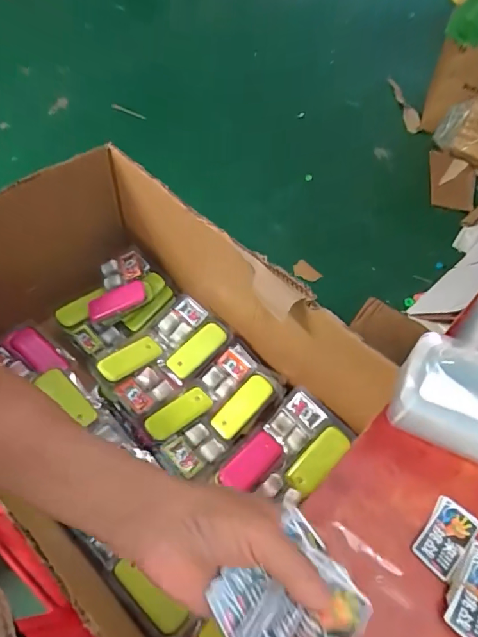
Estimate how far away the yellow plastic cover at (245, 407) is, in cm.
64.4
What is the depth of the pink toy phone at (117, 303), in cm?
74.1
